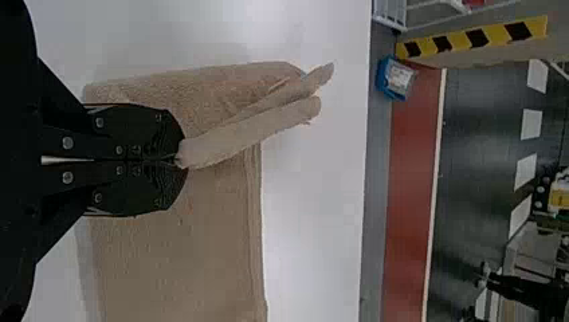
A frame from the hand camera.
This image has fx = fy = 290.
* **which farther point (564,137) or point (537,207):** Point (564,137)
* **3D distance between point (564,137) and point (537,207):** 413 centimeters
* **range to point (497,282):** 415 centimeters
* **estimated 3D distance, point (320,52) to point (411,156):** 223 centimeters
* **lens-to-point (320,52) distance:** 39 centimeters
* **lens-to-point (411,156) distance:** 239 centimeters
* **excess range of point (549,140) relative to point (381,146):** 540 centimeters
